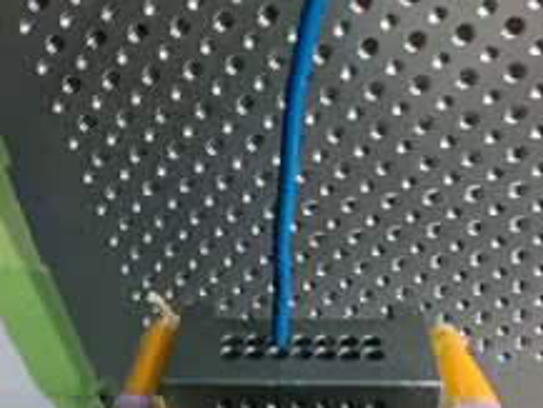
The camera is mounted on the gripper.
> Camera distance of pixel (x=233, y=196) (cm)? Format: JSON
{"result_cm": 37.2}
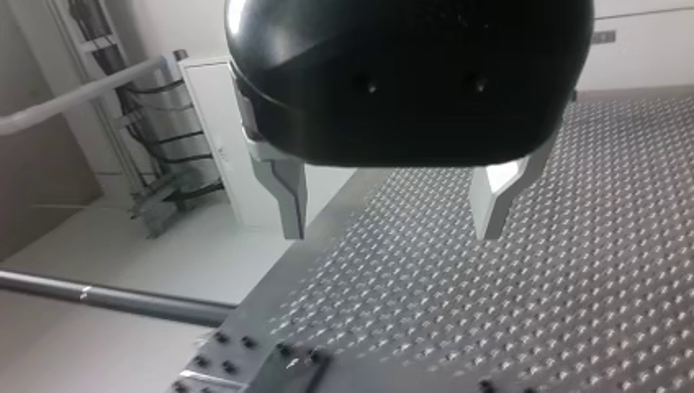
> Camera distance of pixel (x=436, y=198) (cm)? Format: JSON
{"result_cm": 62.6}
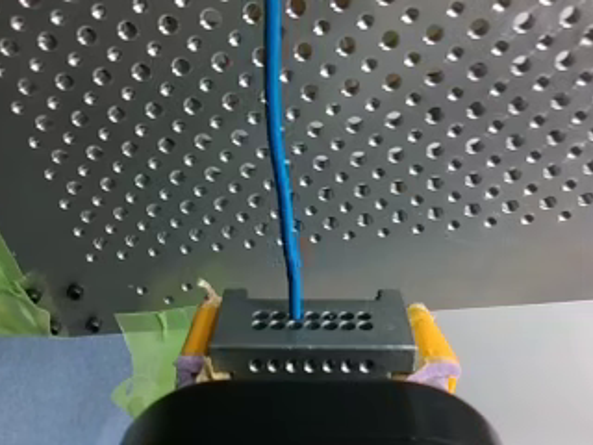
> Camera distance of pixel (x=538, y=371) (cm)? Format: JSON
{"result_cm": 48.5}
